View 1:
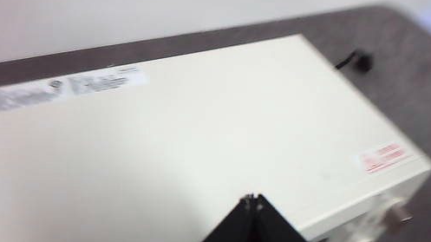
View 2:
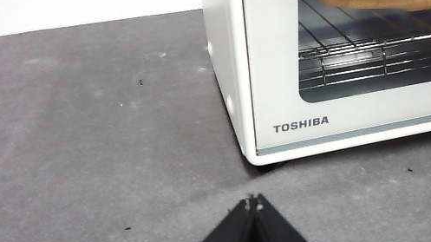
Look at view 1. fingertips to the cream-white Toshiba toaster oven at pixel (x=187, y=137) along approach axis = 18 centimeters
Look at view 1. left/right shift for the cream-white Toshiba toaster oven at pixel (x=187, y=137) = Left by 5 centimeters
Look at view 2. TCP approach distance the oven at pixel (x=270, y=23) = 13 centimeters
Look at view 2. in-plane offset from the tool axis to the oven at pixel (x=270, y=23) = Right by 1 centimeter, then up by 5 centimeters
